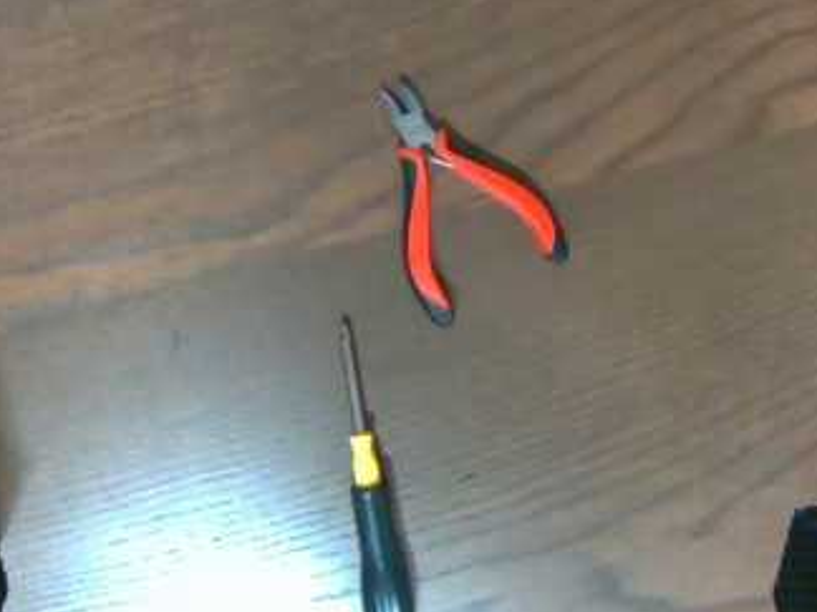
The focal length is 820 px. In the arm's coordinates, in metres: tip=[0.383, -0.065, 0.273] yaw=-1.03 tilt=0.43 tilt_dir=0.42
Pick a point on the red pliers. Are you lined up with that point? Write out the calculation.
Red pliers: at (432, 142)
Where the gripper would land: (352, 351)
Gap right in the picture ≈ 0.034 m
Gap up in the picture ≈ 0.094 m
Picture right, in the arm's axes = (cos(yaw), sin(yaw)) = (cos(-1.03), sin(-1.03)) = (0.515, -0.857)
Picture up, in the arm's axes = (-sin(yaw), cos(yaw)) = (0.857, 0.515)
Move = gap right × picture right + gap up × picture up = 0.034 × (0.515, -0.857) + 0.094 × (0.857, 0.515) = (0.098, 0.019) m
New position = tip + move = (0.383, -0.065) + (0.098, 0.019) = (0.481, -0.046) m
Distance to move = √(0.098² + 0.019²) = 0.100 m
Lined up (within 0.02 m)? 0.100 ≥ 0.02, so no
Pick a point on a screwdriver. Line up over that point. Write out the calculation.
Screwdriver: at (387, 578)
Where the gripper would land: (352, 351)
Gap right in the picture ≈ 0.016 m
Gap up in the picture ≈ -0.102 m
Picture right, in the arm's axes = (cos(yaw), sin(yaw)) = (cos(-1.03), sin(-1.03)) = (0.515, -0.857)
Picture up, in the arm's axes = (-sin(yaw), cos(yaw)) = (0.857, 0.515)
Move = gap right × picture right + gap up × picture up = 0.016 × (0.515, -0.857) + (-0.102) × (0.857, 0.515) = (-0.079, -0.066) m
New position = tip + move = (0.383, -0.065) + (-0.079, -0.066) = (0.304, -0.131) m
Distance to move = √((-0.079)² + (-0.066)²) = 0.103 m
Lined up before the move (within 0.02 m)? 0.103 ≥ 0.02, so no
